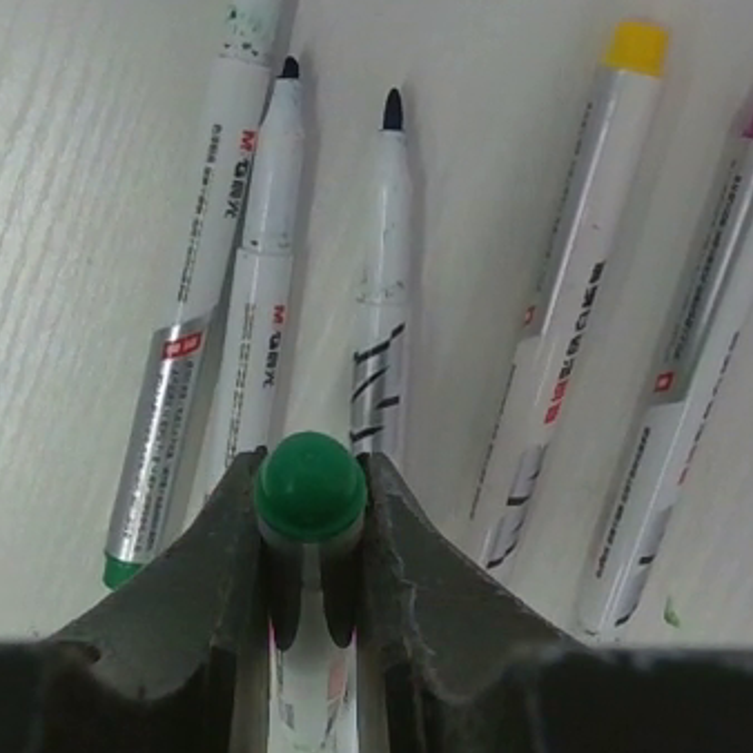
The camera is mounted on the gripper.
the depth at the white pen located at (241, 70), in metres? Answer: 0.160m.
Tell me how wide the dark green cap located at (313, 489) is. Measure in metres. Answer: 0.013m.
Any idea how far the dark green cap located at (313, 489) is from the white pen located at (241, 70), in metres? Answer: 0.083m.
